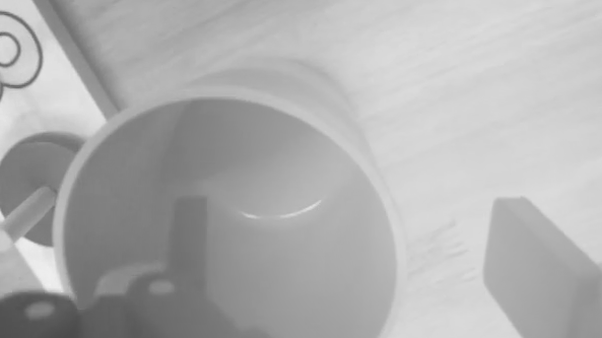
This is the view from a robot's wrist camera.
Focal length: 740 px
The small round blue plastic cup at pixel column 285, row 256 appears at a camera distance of 23 cm.
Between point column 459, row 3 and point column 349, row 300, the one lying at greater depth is point column 459, row 3.
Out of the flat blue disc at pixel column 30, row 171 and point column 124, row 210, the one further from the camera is the flat blue disc at pixel column 30, row 171.
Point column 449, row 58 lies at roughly 23 cm from the camera.
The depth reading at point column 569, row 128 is 23 cm.
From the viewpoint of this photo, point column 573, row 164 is 23 cm away.
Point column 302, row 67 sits 22 cm from the camera.
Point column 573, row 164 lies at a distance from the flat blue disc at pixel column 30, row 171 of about 17 cm.
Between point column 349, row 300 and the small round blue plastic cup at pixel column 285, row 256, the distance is 4 cm.
